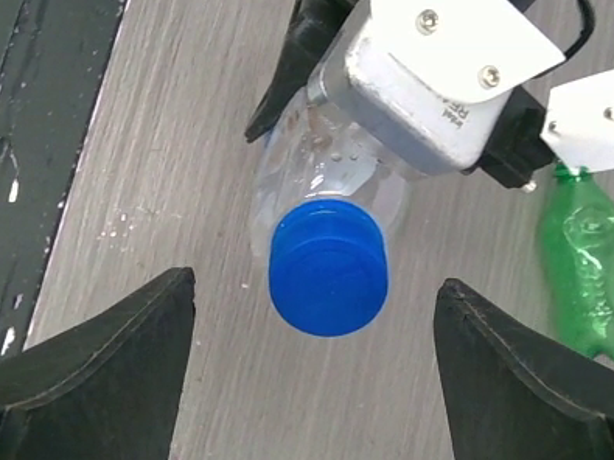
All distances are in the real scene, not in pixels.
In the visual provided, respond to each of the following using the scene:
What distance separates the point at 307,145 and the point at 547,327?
37.4cm

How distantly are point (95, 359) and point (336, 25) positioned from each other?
13.8 cm

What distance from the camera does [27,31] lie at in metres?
0.396

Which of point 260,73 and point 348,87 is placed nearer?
point 348,87

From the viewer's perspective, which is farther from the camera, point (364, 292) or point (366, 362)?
point (366, 362)

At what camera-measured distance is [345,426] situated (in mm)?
442

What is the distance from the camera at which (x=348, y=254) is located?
146 millimetres

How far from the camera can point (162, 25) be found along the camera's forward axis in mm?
417

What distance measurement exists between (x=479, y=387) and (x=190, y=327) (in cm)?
7.2

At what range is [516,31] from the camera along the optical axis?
0.483 ft

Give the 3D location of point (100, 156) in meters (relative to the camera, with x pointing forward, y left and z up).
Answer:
(0.406, 0.137, 0.049)

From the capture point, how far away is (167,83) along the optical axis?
41.8 cm

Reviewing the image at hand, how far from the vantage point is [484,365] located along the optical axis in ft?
0.328

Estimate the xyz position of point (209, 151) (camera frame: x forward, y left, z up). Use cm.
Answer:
(42.4, 6.8, 5.5)

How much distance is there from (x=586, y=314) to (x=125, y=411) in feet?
1.371

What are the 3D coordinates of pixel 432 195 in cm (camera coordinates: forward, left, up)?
(46.3, -9.6, 2.7)

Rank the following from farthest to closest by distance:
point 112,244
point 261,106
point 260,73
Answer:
point 260,73 → point 112,244 → point 261,106

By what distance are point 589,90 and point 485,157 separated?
0.029 m

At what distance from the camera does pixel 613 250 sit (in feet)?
1.441

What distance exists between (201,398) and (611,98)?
0.349 metres

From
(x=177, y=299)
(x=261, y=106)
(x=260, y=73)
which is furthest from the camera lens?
(x=260, y=73)

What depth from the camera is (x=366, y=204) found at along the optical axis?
6.82 inches

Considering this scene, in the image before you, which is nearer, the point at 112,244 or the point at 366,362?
the point at 112,244
